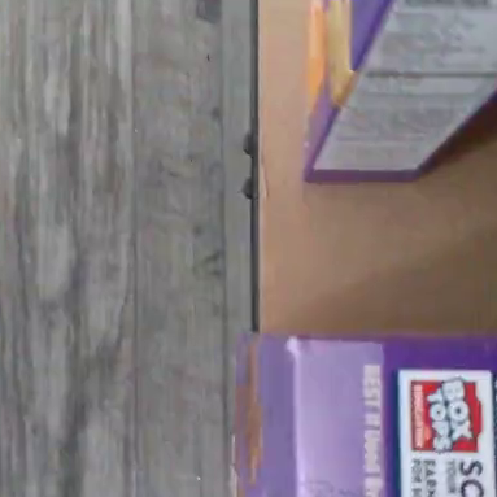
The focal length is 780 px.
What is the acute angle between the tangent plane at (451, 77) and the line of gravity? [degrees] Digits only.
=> 1
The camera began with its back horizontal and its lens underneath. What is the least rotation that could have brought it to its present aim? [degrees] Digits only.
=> 8
